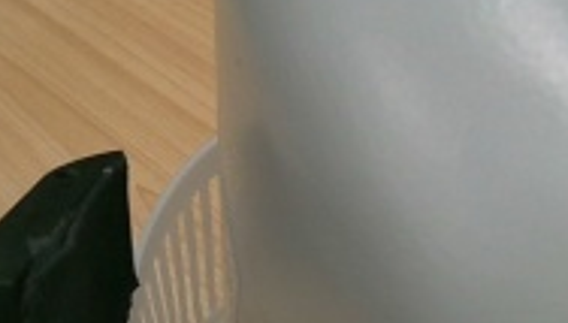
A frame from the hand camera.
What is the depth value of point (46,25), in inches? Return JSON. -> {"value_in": 14.0}
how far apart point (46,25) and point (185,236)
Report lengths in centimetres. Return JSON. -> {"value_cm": 22.2}
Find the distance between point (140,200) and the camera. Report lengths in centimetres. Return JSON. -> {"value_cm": 28.2}
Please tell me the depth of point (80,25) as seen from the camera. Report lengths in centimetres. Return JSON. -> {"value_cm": 35.7}
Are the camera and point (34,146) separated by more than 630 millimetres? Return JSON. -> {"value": false}
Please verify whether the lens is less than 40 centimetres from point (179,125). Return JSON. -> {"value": true}
